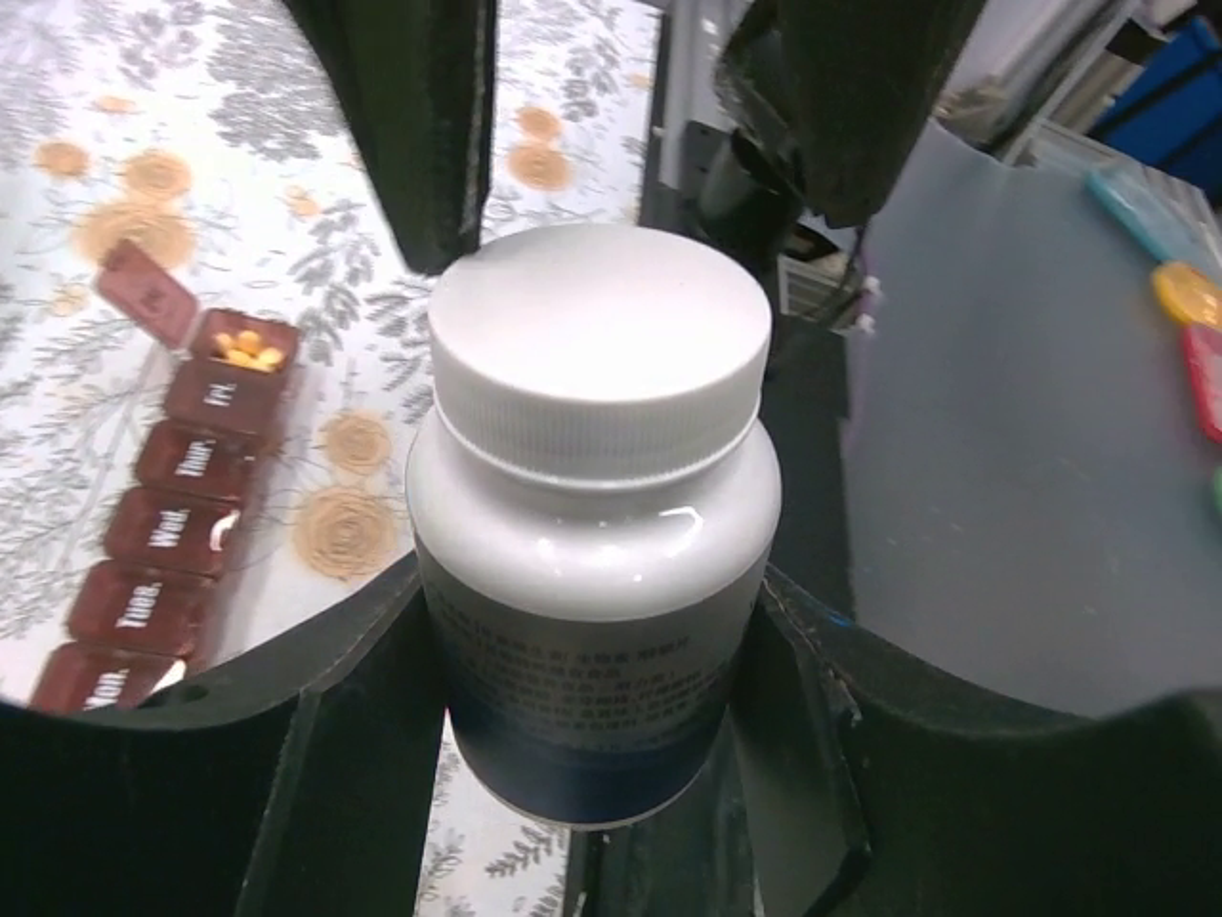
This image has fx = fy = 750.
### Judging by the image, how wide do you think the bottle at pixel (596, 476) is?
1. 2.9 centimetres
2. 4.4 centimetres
2

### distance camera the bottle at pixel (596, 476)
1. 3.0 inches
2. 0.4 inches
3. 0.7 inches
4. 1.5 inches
1

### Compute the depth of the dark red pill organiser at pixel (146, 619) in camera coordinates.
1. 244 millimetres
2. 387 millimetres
1

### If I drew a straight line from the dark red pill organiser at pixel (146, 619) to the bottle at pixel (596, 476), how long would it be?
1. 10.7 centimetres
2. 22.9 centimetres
2

